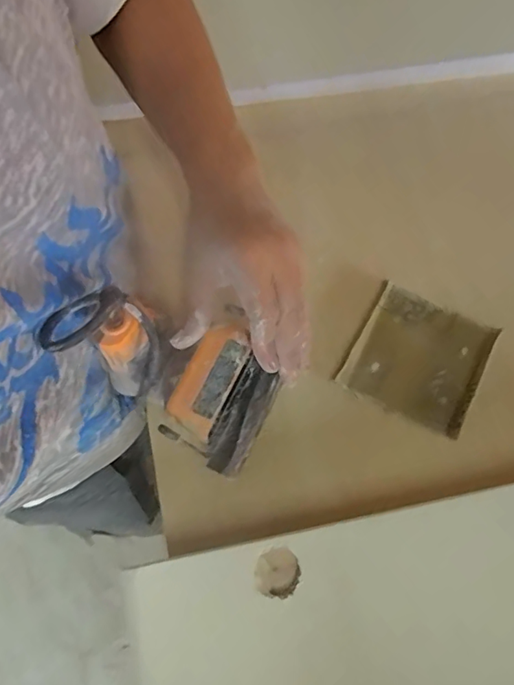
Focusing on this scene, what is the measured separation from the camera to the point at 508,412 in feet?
1.434

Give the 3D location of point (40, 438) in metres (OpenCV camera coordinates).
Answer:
(-0.125, 0.056, 0.293)

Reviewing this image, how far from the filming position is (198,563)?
37.0 cm

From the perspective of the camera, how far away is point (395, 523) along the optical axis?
0.387m

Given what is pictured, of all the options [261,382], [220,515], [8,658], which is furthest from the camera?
[8,658]

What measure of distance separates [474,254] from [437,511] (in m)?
0.251

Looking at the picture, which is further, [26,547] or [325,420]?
[26,547]

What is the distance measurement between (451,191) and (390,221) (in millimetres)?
81

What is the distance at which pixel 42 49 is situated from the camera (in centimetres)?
23.0

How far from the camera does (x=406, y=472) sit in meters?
0.427

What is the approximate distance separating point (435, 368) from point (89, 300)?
1.007 ft

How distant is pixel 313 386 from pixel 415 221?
0.206 m

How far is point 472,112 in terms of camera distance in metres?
0.539

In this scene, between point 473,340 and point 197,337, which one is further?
point 473,340

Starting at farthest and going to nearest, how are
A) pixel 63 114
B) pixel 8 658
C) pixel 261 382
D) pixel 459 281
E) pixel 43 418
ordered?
1. pixel 8 658
2. pixel 459 281
3. pixel 261 382
4. pixel 43 418
5. pixel 63 114

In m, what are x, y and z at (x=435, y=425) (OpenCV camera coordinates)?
(0.160, 0.073, 0.446)

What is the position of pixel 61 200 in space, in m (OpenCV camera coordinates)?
(-0.099, -0.073, 0.256)

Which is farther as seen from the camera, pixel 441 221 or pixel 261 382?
pixel 441 221

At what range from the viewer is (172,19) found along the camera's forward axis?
14.39 inches

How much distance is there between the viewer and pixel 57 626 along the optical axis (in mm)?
1296

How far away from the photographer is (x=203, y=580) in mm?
368

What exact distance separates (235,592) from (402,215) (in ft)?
1.248

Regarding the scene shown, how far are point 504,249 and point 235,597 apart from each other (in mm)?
402
